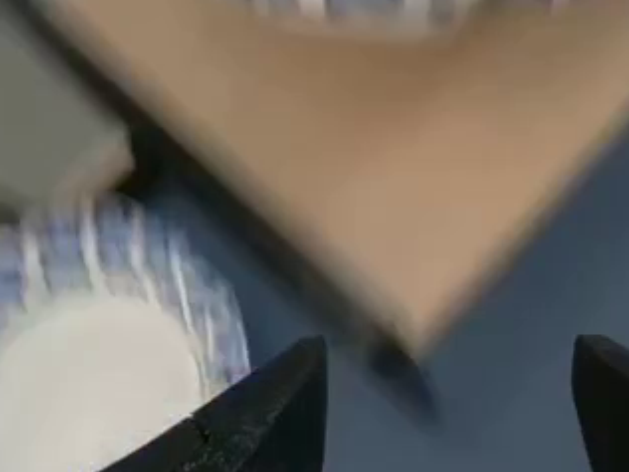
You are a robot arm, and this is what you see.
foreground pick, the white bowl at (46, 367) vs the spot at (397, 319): the spot at (397, 319)
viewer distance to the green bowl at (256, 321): not in this picture
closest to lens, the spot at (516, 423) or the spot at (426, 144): the spot at (426, 144)
